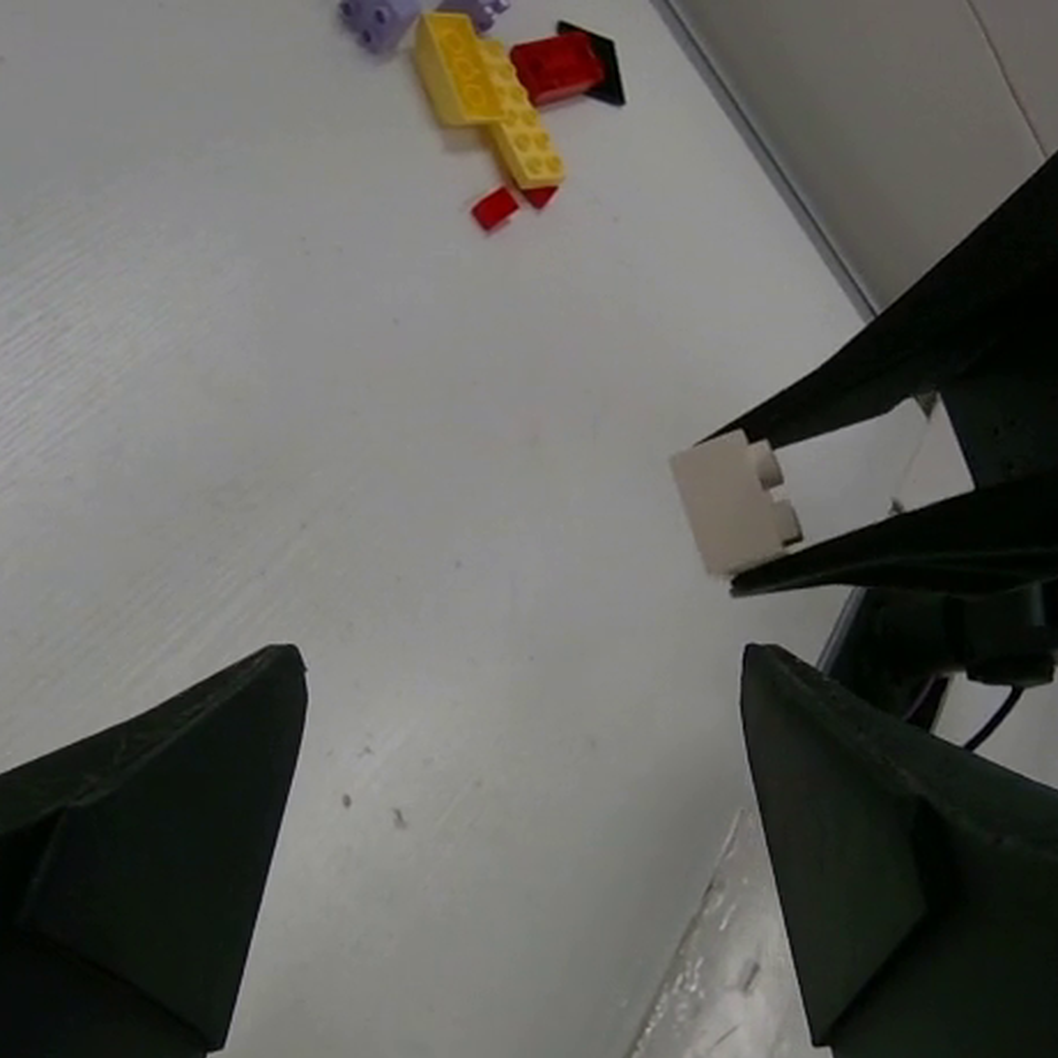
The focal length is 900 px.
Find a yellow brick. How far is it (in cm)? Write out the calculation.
Pixel: (449, 51)
Endpoints: (418, 72), (487, 65)
Size in pixels = sqrt((487 - 418)**2 + (72 - 65)**2) = 69 px
Physical size ~ 3.9 cm
Distance = focal length * physical size / size in pixels = 900 * 3.9 / 69 = 50.9 cm
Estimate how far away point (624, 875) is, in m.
0.48
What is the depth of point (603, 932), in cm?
46.9
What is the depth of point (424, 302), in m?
0.48
